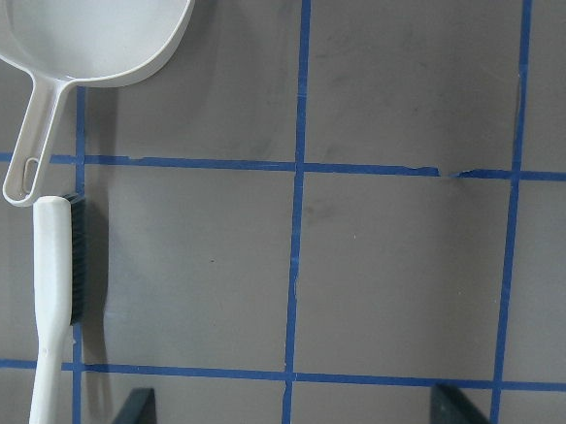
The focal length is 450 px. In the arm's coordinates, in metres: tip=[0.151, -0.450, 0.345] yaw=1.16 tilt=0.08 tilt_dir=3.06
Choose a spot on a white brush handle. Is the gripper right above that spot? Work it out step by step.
White brush handle: pixel (51, 211)
Spot straight below the gripper: (277, 279)
Error right in the image: about -0.224 m
Error up in the image: about 0.079 m
Image right, in the arm's axes = (cos(yaw), sin(yaw)) = (cos(1.16), sin(1.16)) = (0.399, 0.917)
Image up, in the arm's axes = (-sin(yaw), cos(yaw)) = (-0.917, 0.399)
Move = error right * image right + error up * image up = -0.224 * (0.399, 0.917) + 0.079 * (-0.917, 0.399) = (-0.162, -0.174) m
New position = tip + move = (0.151, -0.450) + (-0.162, -0.174) = (-0.011, -0.624) m
Distance to move = sqrt((-0.162)^2 + (-0.174)^2) = 0.238 m
Lined up (within 0.02 m)? 0.238 >= 0.02, so no
